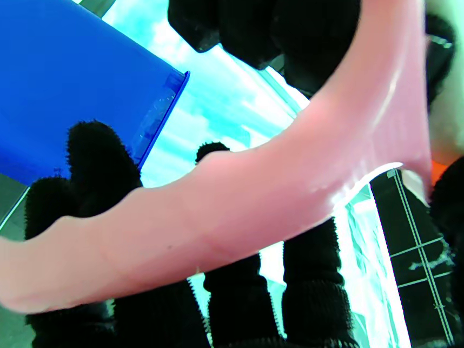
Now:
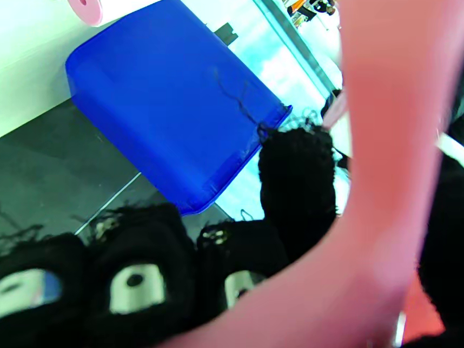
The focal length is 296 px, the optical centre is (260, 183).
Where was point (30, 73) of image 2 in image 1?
out of view
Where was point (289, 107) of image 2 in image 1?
[186, 74]
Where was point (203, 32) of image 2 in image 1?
out of view
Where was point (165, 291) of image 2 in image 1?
moved
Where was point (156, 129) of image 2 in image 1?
[24, 132]
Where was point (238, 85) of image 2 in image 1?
[117, 57]
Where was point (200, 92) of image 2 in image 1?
[70, 75]
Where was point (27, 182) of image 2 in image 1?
out of view
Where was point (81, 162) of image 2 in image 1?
out of view
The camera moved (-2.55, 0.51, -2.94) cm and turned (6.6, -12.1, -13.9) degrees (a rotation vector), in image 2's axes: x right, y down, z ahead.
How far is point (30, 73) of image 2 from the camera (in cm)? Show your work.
Match in image 1: out of view, so can't triangulate
Depth ~ 31.8 cm
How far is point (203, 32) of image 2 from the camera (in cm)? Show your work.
Match in image 1: out of view, so can't triangulate
Depth ~ 42.6 cm
